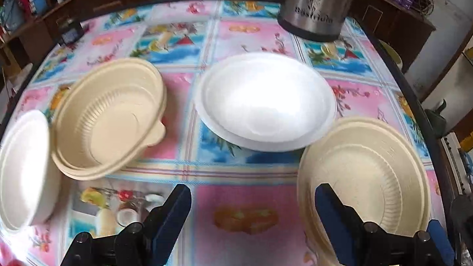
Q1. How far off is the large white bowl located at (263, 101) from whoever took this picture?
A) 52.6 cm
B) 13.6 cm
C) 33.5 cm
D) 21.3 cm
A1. D

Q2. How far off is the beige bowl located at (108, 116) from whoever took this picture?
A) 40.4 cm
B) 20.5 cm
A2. B

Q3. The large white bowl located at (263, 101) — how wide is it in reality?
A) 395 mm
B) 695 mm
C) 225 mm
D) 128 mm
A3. D

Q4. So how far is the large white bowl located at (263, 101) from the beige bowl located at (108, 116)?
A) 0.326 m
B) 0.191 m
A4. B

